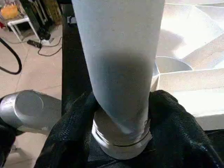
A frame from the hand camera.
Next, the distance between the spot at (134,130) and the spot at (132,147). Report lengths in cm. 2.3
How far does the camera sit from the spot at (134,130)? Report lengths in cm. 11.2
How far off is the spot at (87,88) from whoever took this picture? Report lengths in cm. 22.3
